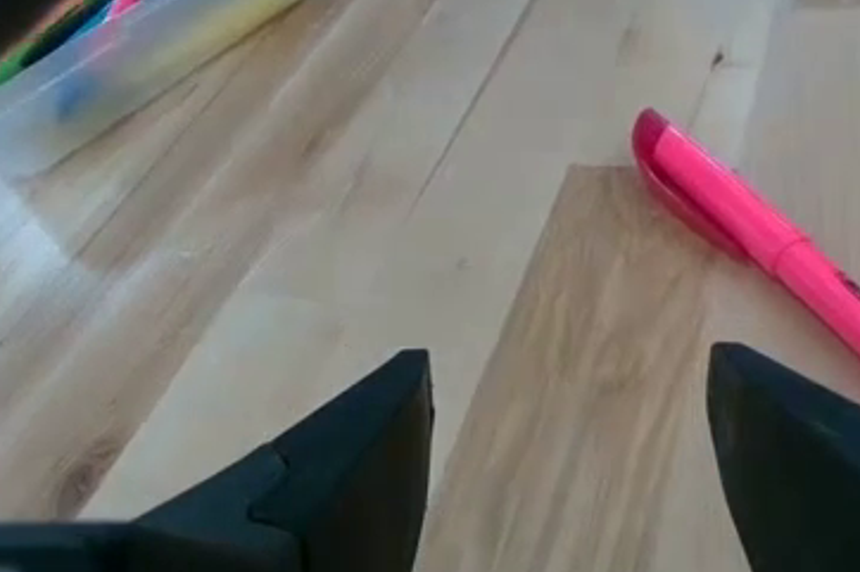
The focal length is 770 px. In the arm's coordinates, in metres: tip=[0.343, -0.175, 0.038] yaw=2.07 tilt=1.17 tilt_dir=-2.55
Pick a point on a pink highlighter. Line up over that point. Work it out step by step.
Pink highlighter: at (858, 302)
Where the gripper would land: (620, 540)
Offset right in the image: about 0.054 m
Offset up in the image: about 0.038 m
Image right, in the arm's axes = (cos(yaw), sin(yaw)) = (cos(2.07), sin(2.07)) = (-0.479, 0.878)
Image up, in the arm's axes = (-sin(yaw), cos(yaw)) = (-0.878, -0.479)
Move = offset right * image right + offset up * image up = 0.054 * (-0.479, 0.878) + 0.038 * (-0.878, -0.479) = (-0.059, 0.029) m
Target = tip + move = (0.343, -0.175) + (-0.059, 0.029) = (0.284, -0.146) m
Distance to move = sqrt((-0.059)^2 + 0.029^2) = 0.066 m
Already lined up (within 0.02 m)? 0.066 >= 0.02, so no
